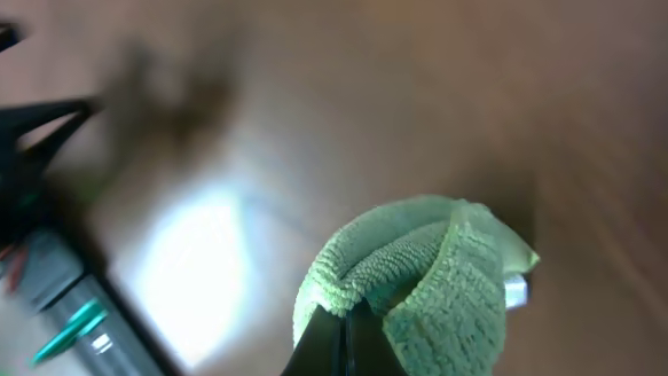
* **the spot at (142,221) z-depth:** 0.388 metres
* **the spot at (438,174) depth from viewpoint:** 0.357 metres
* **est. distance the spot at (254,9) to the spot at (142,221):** 0.250 metres
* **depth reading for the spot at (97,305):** 0.368 metres
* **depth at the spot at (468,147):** 0.356 metres
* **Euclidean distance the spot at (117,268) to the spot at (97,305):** 0.039 metres
